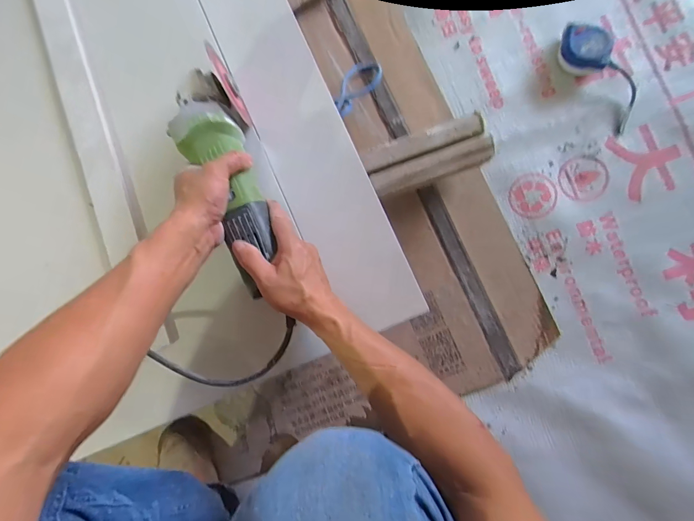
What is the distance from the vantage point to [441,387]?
1.041 ft

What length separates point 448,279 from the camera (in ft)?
1.712

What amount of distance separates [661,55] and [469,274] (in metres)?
0.426

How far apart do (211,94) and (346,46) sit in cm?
28.9

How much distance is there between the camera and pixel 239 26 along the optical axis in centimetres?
44.4

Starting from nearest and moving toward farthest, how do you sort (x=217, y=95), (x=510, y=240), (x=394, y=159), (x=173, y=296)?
(x=173, y=296), (x=217, y=95), (x=394, y=159), (x=510, y=240)

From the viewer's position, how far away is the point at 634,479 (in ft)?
1.560

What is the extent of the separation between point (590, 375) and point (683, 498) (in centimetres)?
19.8

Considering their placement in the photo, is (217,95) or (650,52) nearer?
(217,95)

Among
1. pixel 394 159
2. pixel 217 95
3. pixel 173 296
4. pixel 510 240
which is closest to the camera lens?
pixel 173 296

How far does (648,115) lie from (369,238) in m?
0.452

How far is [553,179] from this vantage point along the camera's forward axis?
1.641ft

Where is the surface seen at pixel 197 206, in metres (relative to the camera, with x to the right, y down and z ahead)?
(-0.151, -0.054, 0.334)

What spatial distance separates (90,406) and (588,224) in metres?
0.626

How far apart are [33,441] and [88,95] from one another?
1.540ft

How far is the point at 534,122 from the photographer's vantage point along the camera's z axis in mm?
510

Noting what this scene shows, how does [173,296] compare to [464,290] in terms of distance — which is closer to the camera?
[173,296]

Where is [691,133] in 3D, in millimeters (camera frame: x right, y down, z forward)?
(495, -182, 475)

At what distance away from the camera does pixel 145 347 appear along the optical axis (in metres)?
0.292

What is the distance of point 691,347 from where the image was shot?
0.460 metres

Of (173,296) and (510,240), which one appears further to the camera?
(510,240)

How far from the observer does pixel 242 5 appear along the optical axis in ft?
1.467

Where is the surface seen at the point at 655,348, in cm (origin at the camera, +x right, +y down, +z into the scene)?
(43.3, 12.4, 46.5)
